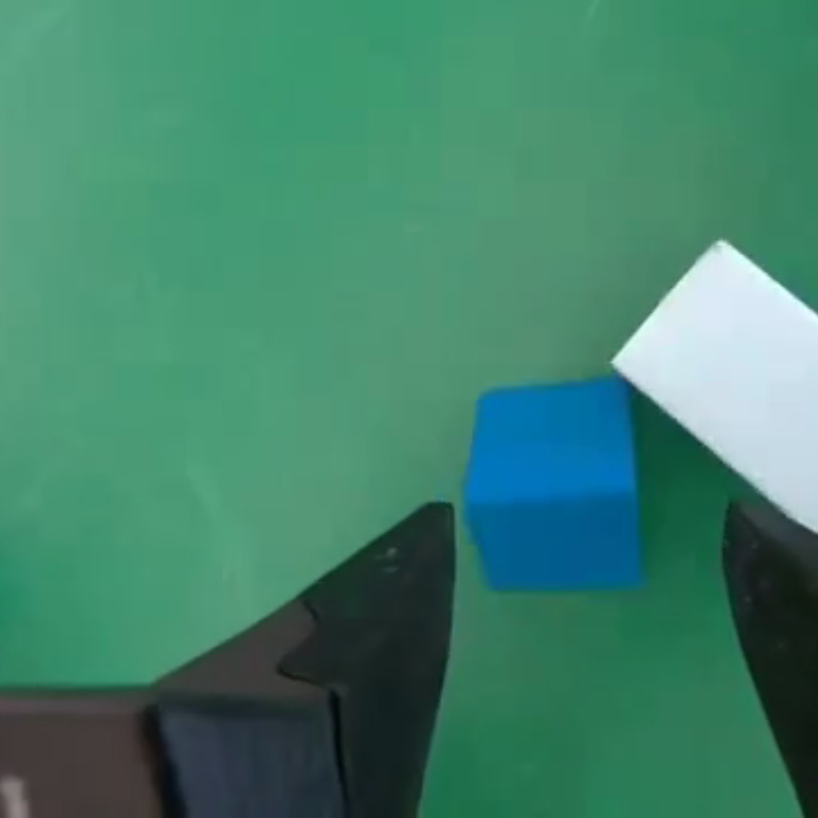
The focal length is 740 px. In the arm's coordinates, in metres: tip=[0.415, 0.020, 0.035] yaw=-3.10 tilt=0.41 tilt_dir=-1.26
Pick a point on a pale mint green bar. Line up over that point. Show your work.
Pale mint green bar: at (803, 439)
Going straight down, the gripper lands at: (589, 536)
Gap right in the picture ≈ 0.038 m
Gap up in the picture ≈ 0.015 m
Picture right, in the arm's axes = (cos(yaw), sin(yaw)) = (cos(-3.10), sin(-3.10)) = (-0.999, -0.042)
Picture up, in the arm's axes = (-sin(yaw), cos(yaw)) = (0.042, -0.999)
Move = gap right * picture right + gap up * picture up = 0.038 * (-0.999, -0.042) + 0.015 * (0.042, -0.999) = (-0.037, -0.017) m
Goal = tip + move = (0.415, 0.020) + (-0.037, -0.017) = (0.378, 0.003) m
Length of the move = sqrt((-0.037)^2 + (-0.017)^2) = 0.041 m
Already lined up (within 0.02 m)? 0.041 >= 0.02, so no
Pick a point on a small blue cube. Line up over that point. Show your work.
Small blue cube: at (557, 482)
Going straight down, the gripper lands at: (589, 536)
Gap right in the picture ≈ -0.005 m
Gap up in the picture ≈ 0.009 m
Picture right, in the arm's axes = (cos(yaw), sin(yaw)) = (cos(-3.10), sin(-3.10)) = (-0.999, -0.042)
Picture up, in the arm's axes = (-sin(yaw), cos(yaw)) = (0.042, -0.999)
Move = gap right * picture right + gap up * picture up = -0.005 * (-0.999, -0.042) + 0.009 * (0.042, -0.999) = (0.005, -0.009) m
Goal = tip + move = (0.415, 0.020) + (0.005, -0.009) = (0.420, 0.011) m
Length of the move = sqrt(0.005^2 + (-0.009)^2) = 0.010 m
Already lined up (within 0.02 m)? 0.010 < 0.02, so yes
